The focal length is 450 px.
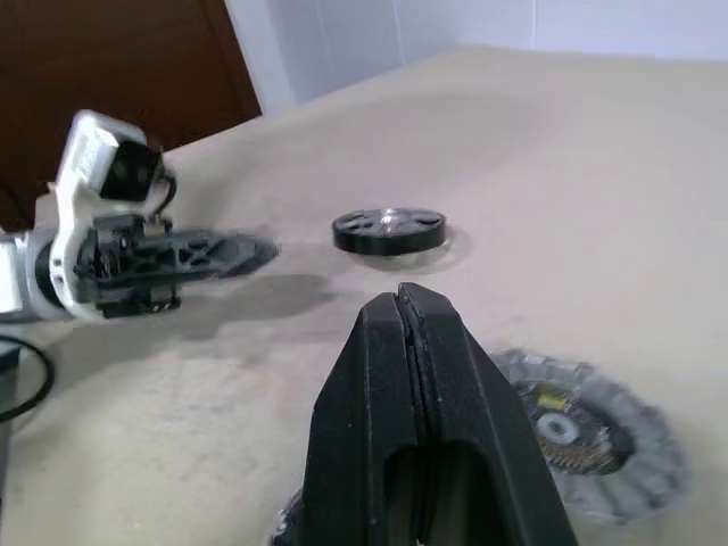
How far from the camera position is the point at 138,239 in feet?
0.784

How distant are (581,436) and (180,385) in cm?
21.2

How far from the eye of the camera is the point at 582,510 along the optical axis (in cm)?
14.2

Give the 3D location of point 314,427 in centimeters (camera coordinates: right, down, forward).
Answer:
(-0.6, 2.2, 6.5)

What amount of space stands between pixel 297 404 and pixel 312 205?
9.28 inches

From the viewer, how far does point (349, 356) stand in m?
0.074

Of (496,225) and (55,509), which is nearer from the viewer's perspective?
(55,509)

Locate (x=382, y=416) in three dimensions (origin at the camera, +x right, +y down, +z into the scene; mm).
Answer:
(3, 20, 60)

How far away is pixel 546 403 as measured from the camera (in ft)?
0.601

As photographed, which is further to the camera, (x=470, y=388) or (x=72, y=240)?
(x=72, y=240)

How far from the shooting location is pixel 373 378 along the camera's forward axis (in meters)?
0.065

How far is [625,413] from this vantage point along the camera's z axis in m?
0.172

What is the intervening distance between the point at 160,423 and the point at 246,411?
5.0cm

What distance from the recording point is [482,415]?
0.201 ft

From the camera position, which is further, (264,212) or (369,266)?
(264,212)

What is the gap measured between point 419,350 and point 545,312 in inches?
7.57

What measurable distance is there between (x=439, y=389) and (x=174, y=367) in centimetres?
24.9

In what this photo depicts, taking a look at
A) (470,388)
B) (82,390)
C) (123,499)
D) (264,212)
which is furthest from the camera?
(264,212)

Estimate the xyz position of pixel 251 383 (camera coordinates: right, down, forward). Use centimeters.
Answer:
(-5.9, 6.3, 25.1)

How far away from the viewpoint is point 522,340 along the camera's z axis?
8.98 inches

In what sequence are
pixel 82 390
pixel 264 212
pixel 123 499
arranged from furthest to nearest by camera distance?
pixel 264 212
pixel 82 390
pixel 123 499

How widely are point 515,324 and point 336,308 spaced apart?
0.109m

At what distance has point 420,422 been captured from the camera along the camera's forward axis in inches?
2.42
